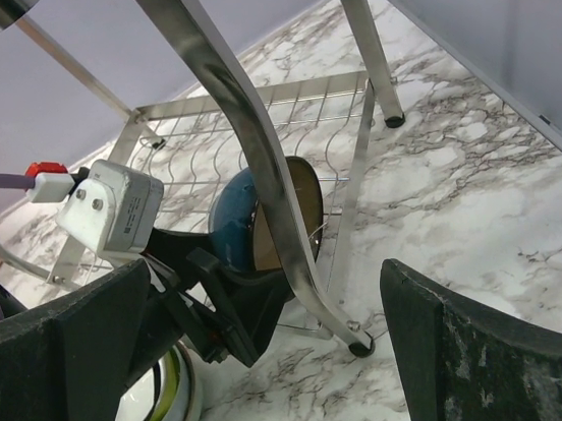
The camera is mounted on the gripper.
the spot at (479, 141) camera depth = 42 cm
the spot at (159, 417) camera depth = 31 cm
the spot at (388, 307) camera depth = 14 cm
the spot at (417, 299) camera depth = 11 cm
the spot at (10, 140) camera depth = 69 cm
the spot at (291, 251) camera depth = 24 cm
